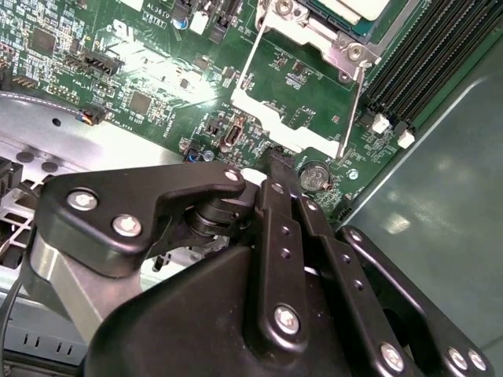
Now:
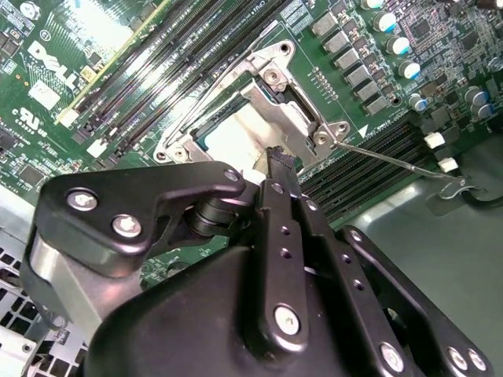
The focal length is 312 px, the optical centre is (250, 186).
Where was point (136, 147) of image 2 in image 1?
[234, 22]
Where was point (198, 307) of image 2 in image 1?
on the gripper
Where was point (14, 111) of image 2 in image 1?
[108, 28]
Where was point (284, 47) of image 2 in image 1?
out of view
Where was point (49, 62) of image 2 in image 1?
out of view
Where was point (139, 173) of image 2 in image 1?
on the gripper
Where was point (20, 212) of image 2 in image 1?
[137, 162]
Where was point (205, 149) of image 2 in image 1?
out of view
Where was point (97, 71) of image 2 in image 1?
out of view
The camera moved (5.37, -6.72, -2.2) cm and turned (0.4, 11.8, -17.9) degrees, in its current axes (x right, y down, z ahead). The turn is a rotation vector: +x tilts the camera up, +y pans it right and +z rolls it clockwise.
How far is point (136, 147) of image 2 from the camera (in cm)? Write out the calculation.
Match in image 1: (234, 22)
Lens distortion: small
Corrected for the turn = (234, 22) rotated by (-0.4, -11.8, 17.9) degrees = (222, 15)
Shift in y = 15 - 147 = -132 px
Pixels from centre = 15 - 186 = -171 px
Depth = (focal length × move down - pixels from centre × move ahead) / shift = (312 × (-6.72) - (-171) × (-2.2)) / (-132) = (-2096.64 - 376.2) / (-132) = -2472.84 / (-132) = 18.7 cm
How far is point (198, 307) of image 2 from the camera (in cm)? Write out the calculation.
Match in image 1: it moves with the camera, so can't triangulate
Depth ≈ 6.4 cm
